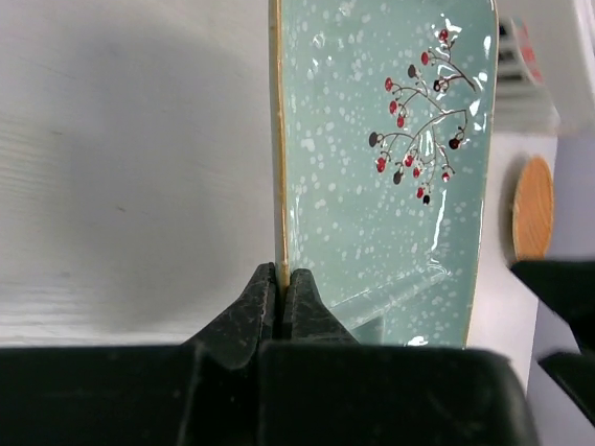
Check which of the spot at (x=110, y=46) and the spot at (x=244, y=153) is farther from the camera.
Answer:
The spot at (x=244, y=153).
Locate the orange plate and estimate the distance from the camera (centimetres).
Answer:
(x=532, y=208), 64.3 centimeters
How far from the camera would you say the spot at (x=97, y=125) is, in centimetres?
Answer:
21.1 centimeters.
